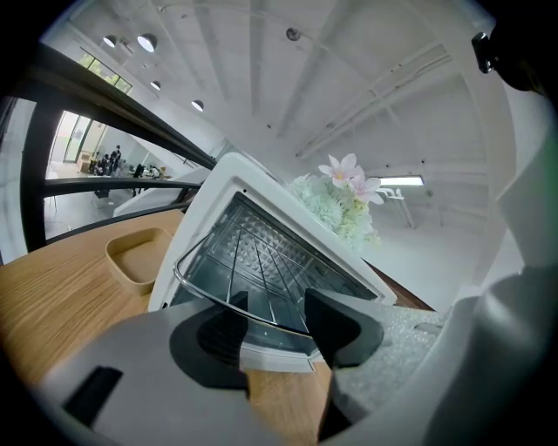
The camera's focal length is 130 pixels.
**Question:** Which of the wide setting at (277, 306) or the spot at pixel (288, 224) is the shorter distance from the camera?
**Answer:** The spot at pixel (288, 224).

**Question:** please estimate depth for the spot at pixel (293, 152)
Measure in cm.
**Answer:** Around 527.8 centimetres.

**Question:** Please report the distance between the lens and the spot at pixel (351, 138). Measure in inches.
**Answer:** Around 102.5 inches.

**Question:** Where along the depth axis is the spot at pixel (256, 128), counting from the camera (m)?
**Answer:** Around 4.778 metres.

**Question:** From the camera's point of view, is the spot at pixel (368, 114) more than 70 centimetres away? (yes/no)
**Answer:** Yes.

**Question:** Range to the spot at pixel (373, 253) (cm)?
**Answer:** Around 305.7 centimetres.

